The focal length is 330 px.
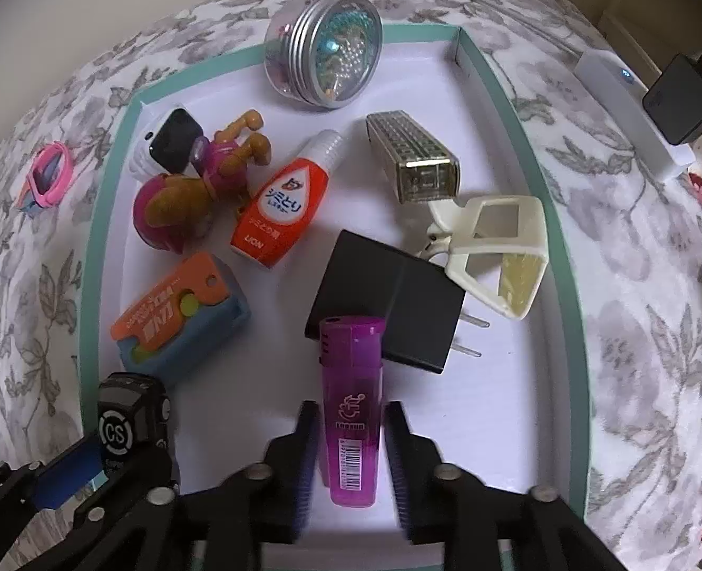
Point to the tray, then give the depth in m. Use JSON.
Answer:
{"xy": [562, 271], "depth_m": 0.115}

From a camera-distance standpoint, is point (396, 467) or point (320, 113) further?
point (320, 113)

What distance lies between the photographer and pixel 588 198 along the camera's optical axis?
148mm

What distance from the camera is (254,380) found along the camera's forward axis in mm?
137

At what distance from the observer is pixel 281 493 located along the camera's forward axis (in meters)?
0.068

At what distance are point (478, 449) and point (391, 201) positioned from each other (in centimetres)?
12.1

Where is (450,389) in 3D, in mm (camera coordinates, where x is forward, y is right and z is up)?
(128, 43, -43)

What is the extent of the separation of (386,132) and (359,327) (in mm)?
81

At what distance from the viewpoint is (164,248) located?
140 mm

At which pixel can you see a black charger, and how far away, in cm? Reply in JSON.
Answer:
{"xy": [396, 297], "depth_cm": 11.1}

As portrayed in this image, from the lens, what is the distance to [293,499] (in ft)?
0.217

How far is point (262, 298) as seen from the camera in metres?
0.146

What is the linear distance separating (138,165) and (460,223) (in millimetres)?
171

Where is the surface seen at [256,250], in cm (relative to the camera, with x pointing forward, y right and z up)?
(13.1, -3.9, 1.5)

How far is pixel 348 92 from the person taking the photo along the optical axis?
161mm

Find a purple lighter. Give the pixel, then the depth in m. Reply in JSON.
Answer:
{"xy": [351, 413], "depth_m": 0.101}

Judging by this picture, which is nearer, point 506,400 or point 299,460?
point 299,460

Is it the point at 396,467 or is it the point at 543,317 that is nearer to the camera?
the point at 396,467

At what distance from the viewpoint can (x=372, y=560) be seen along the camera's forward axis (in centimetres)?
10.6

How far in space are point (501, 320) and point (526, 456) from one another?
0.065 metres
